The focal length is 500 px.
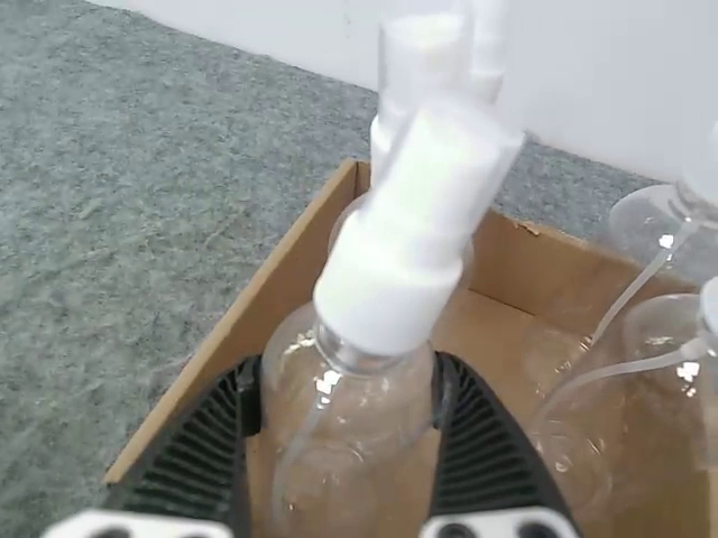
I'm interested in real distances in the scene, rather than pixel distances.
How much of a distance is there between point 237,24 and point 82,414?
0.916 ft

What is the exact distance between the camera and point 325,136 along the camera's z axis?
0.304m

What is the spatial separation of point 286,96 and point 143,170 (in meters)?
0.106

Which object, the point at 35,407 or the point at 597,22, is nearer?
the point at 35,407

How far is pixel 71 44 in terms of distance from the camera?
0.327m

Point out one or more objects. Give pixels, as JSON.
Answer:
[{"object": "spray-topped bottle", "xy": [381, 281]}, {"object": "cardboard box", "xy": [282, 281]}]

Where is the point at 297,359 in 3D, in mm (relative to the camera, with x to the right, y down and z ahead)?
(-17, 22, 123)

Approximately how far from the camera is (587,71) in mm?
301

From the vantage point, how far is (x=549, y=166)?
33.7 cm

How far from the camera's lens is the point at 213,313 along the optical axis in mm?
216

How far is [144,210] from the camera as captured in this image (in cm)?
24.4

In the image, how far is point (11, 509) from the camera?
0.526 feet

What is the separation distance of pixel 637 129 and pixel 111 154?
30.6 cm

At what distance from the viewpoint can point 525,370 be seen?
23.1 cm

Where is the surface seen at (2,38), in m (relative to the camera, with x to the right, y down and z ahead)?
(-0.234, -0.148, 0.320)

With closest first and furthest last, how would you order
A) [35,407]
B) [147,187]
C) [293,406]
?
[293,406], [35,407], [147,187]

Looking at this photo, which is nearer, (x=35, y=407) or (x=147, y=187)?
(x=35, y=407)

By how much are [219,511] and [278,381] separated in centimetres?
4.1
